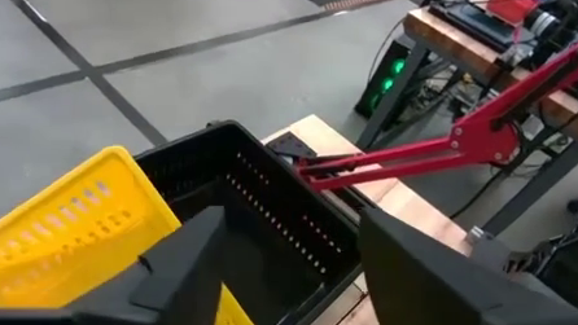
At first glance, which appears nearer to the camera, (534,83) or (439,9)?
(534,83)

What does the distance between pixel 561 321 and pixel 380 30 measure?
3.265 metres

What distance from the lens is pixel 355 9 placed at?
10.687 ft

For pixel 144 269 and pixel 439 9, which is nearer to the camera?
pixel 144 269

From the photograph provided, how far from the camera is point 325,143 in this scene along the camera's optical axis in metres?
0.686

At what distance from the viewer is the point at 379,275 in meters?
0.093

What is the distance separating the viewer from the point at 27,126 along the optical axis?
1517 mm

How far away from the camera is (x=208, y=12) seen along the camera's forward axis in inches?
100.29

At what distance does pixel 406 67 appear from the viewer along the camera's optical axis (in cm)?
157.0

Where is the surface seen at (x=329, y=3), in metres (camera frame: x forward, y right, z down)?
(3.095, 0.297, -1.177)

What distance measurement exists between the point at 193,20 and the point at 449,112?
59.89 inches

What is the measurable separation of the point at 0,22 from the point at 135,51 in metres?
0.639

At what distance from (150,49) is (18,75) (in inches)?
24.84

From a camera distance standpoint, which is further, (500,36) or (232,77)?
(232,77)

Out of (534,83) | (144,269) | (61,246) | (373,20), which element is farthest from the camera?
(373,20)

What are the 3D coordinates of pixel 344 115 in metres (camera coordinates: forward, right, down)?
(2.163, 0.277, -0.239)

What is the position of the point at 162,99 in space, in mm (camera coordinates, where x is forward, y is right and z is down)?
(1836, -566, -284)

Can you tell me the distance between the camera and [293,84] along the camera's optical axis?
2.240 meters

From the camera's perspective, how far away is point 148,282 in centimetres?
6.4

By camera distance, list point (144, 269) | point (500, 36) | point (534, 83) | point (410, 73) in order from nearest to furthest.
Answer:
point (144, 269) < point (534, 83) < point (500, 36) < point (410, 73)

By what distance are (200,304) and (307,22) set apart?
2.939 metres

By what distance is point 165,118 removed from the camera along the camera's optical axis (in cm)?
175.2

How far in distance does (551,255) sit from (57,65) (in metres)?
1.964
